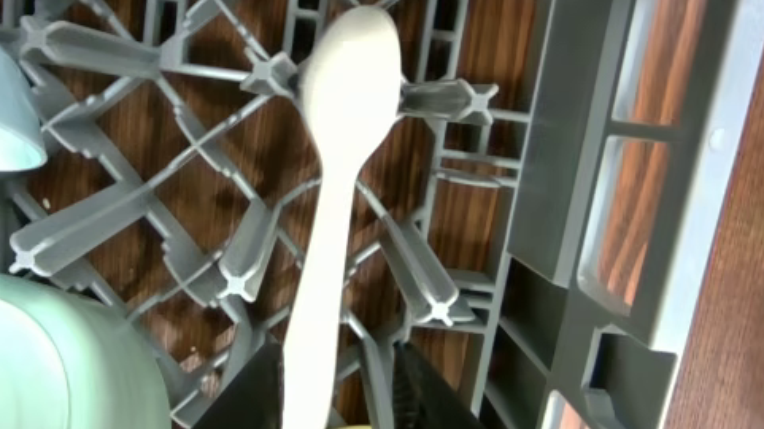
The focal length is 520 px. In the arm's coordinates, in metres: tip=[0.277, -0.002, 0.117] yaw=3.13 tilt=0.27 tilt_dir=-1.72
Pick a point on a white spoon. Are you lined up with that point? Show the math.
White spoon: pixel (351, 80)
Spot straight below the gripper: (327, 210)
Error right in the picture ~ 0.005 m
Error up in the picture ~ 0.052 m
Picture right, in the arm's axes = (cos(yaw), sin(yaw)) = (cos(3.13), sin(3.13)) = (-1.000, 0.012)
Picture up, in the arm's axes = (-sin(yaw), cos(yaw)) = (-0.012, -1.000)
Move = error right * picture right + error up * picture up = 0.005 * (-1.000, 0.012) + 0.052 * (-0.012, -1.000) = (-0.006, -0.052) m
Goal = tip + move = (0.277, -0.002) + (-0.006, -0.052) = (0.271, -0.054) m
Distance to move = sqrt((-0.006)**2 + (-0.052)**2) = 0.052 m
Lined up (within 0.02 m)? 0.052 >= 0.02, so no
